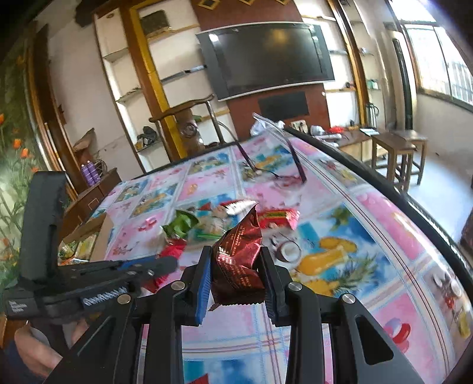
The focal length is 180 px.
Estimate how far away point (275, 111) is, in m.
1.54
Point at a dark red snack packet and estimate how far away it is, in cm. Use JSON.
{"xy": [235, 283], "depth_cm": 9.4}
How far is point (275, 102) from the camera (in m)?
1.49
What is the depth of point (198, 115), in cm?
148.6
